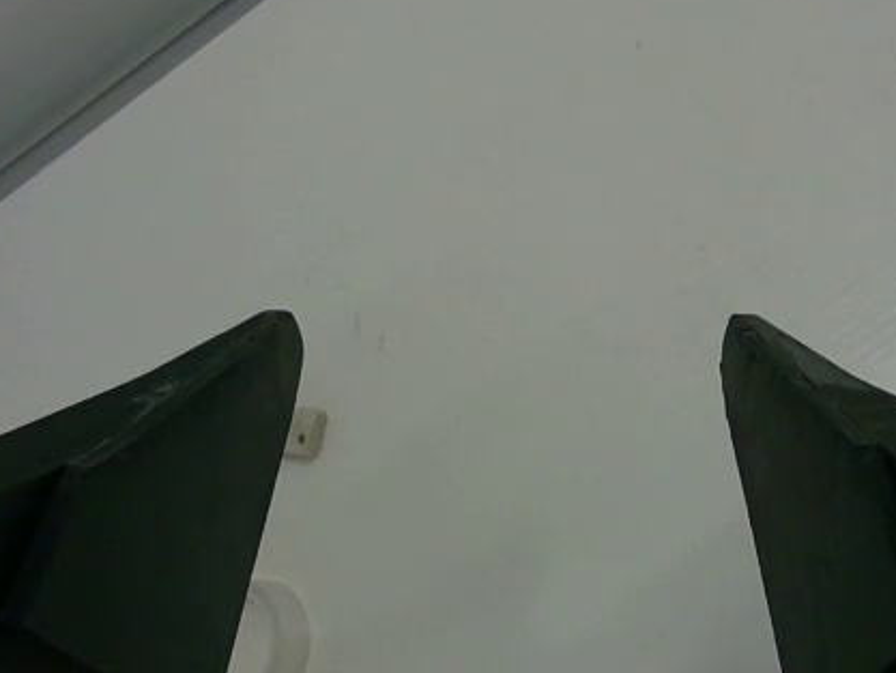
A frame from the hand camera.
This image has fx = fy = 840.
- the tape roll along-axis offset from the jaw tips: 1.1 centimetres.
- L/R of the tape roll w.r.t. gripper: Left.
